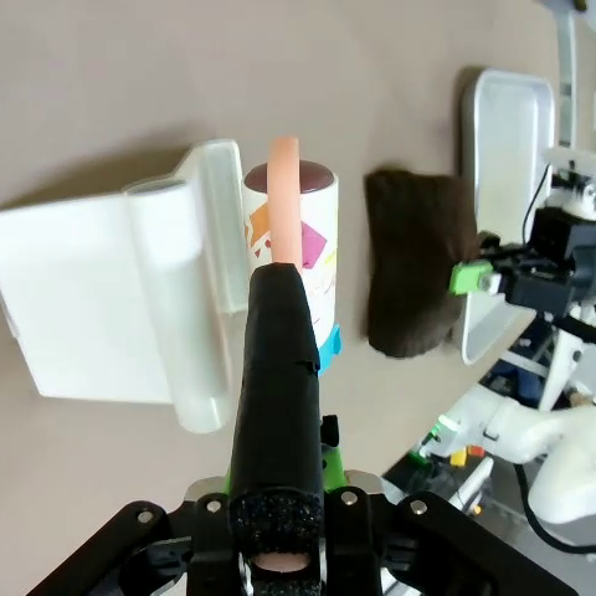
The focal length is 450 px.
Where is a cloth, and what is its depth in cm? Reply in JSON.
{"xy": [420, 263], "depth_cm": 34.6}
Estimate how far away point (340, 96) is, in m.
0.299
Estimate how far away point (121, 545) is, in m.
0.082
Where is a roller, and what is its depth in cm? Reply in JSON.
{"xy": [298, 237], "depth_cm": 16.1}
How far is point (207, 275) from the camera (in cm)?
17.2
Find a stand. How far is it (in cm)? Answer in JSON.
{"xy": [86, 304], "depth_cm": 19.4}
